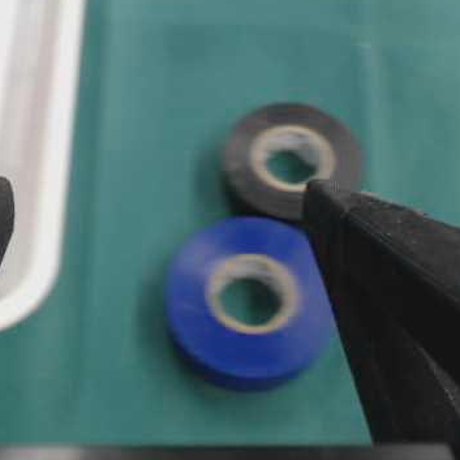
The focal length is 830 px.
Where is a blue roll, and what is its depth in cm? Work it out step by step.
Position in the image: (243, 356)
Edge pixels: (219, 223), (273, 386)
Size in pixels = √((273 − 219)² + (386 − 223)²) = 172 px
True size ≈ 7.6 cm
Distance = focal length × true size / size in pixels = 830 × 7.6 / 172 = 36.7 cm
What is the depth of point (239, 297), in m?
0.38
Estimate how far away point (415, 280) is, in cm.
11.1
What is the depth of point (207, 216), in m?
0.40
